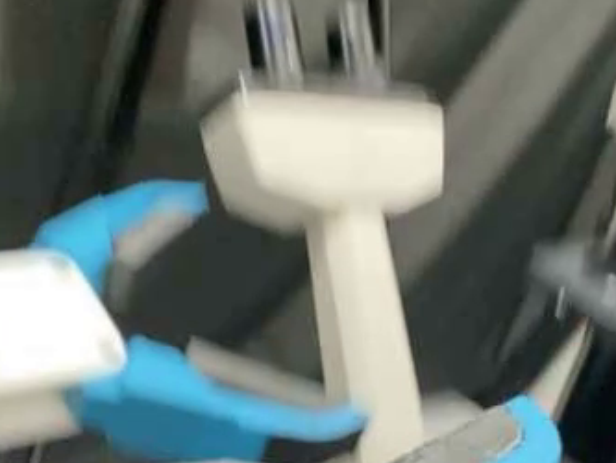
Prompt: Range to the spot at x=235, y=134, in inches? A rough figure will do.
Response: 17 in

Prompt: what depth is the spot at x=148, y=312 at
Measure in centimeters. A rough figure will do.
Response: 105 cm

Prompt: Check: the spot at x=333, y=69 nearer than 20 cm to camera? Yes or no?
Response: no

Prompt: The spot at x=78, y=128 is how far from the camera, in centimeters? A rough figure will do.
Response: 85 cm

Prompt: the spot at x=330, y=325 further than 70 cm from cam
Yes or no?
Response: no

